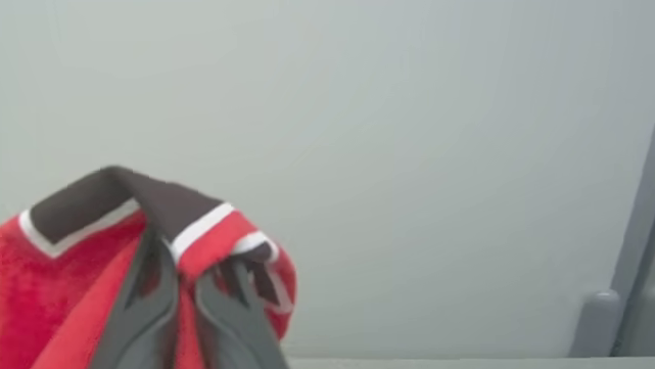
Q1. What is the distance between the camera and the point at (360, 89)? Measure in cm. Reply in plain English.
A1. From the viewpoint of this photo, the point at (360, 89) is 55.6 cm away.

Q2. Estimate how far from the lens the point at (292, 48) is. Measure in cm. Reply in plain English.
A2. The distance between the lens and the point at (292, 48) is 53.2 cm.

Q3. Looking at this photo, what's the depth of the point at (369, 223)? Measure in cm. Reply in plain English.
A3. Along the camera's viewing axis, the point at (369, 223) is 61.8 cm out.

